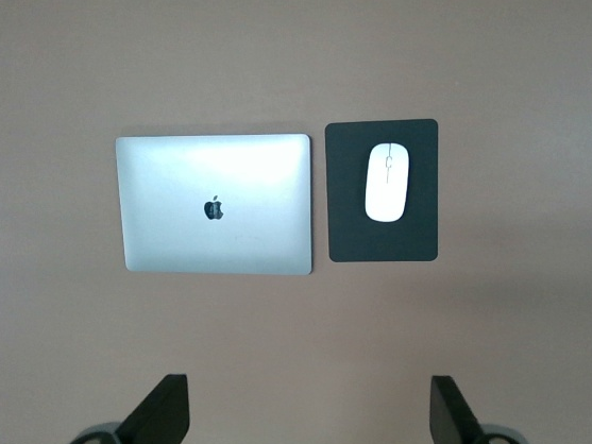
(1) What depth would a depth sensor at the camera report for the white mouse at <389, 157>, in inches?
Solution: Approximately 23.4 inches
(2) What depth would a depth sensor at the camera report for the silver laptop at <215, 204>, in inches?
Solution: Approximately 25.0 inches
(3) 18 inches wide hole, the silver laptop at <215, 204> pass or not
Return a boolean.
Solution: True
